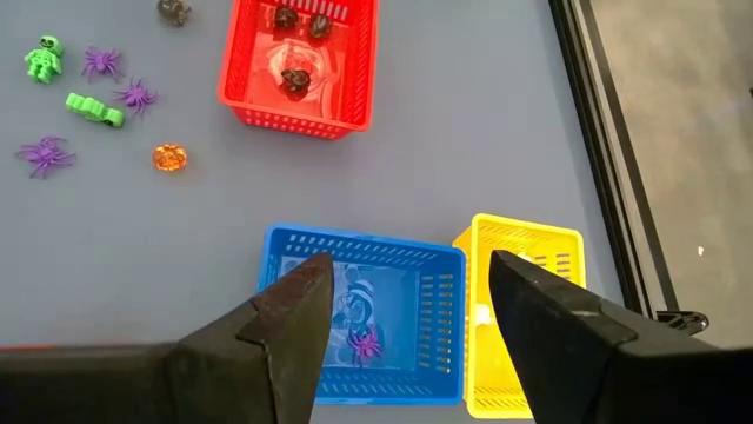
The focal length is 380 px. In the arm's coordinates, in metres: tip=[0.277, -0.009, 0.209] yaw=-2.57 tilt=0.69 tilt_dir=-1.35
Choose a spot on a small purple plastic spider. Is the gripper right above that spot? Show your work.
Small purple plastic spider: at (42, 153)
Spot straight below the gripper: (312, 305)
Offset right in the picture ~ -0.202 m
Offset up in the picture ~ 0.102 m
Picture right, in the arm's axes = (cos(yaw), sin(yaw)) = (cos(-2.57), sin(-2.57)) = (-0.841, -0.541)
Picture up, in the arm's axes = (-sin(yaw), cos(yaw)) = (0.541, -0.841)
Move = offset right * picture right + offset up * picture up = -0.202 * (-0.841, -0.541) + 0.102 * (0.541, -0.841) = (0.225, 0.024) m
Target = tip + move = (0.277, -0.009) + (0.225, 0.024) = (0.502, 0.015) m
Length of the move = sqrt(0.225**2 + 0.024**2) = 0.226 m
Lined up (within 0.02 m)? 0.226 >= 0.02, so no
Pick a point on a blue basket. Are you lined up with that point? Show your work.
Blue basket: at (393, 357)
Spot straight below the gripper: (312, 305)
Offset right in the picture ~ 0.069 m
Offset up in the picture ~ -0.041 m
Picture right, in the arm's axes = (cos(yaw), sin(yaw)) = (cos(-2.57), sin(-2.57)) = (-0.841, -0.541)
Picture up, in the arm's axes = (-sin(yaw), cos(yaw)) = (0.541, -0.841)
Move = offset right * picture right + offset up * picture up = 0.069 * (-0.841, -0.541) + (-0.041) * (0.541, -0.841) = (-0.080, -0.003) m
Target = tip + move = (0.277, -0.009) + (-0.080, -0.003) = (0.197, -0.012) m
Length of the move = sqrt((-0.080)**2 + (-0.003)**2) = 0.080 m
Lined up (within 0.02 m)? 0.080 >= 0.02, so no
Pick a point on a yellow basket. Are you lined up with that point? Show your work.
Yellow basket: at (550, 245)
Spot straight below the gripper: (312, 305)
Offset right in the picture ~ 0.215 m
Offset up in the picture ~ 0.057 m
Picture right, in the arm's axes = (cos(yaw), sin(yaw)) = (cos(-2.57), sin(-2.57)) = (-0.841, -0.541)
Picture up, in the arm's axes = (-sin(yaw), cos(yaw)) = (0.541, -0.841)
Move = offset right * picture right + offset up * picture up = 0.215 * (-0.841, -0.541) + 0.057 * (0.541, -0.841) = (-0.150, -0.164) m
Target = tip + move = (0.277, -0.009) + (-0.150, -0.164) = (0.127, -0.173) m
Length of the move = sqrt((-0.150)**2 + (-0.164)**2) = 0.222 m
Lined up (within 0.02 m)? 0.222 >= 0.02, so no
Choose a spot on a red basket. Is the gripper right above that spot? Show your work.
Red basket: at (265, 51)
Spot straight below the gripper: (312, 305)
Offset right in the picture ~ -0.057 m
Offset up in the picture ~ 0.221 m
Picture right, in the arm's axes = (cos(yaw), sin(yaw)) = (cos(-2.57), sin(-2.57)) = (-0.841, -0.541)
Picture up, in the arm's axes = (-sin(yaw), cos(yaw)) = (0.541, -0.841)
Move = offset right * picture right + offset up * picture up = -0.057 * (-0.841, -0.541) + 0.221 * (0.541, -0.841) = (0.167, -0.155) m
Target = tip + move = (0.277, -0.009) + (0.167, -0.155) = (0.444, -0.164) m
Length of the move = sqrt(0.167**2 + (-0.155)**2) = 0.228 m
Lined up (within 0.02 m)? 0.228 >= 0.02, so no
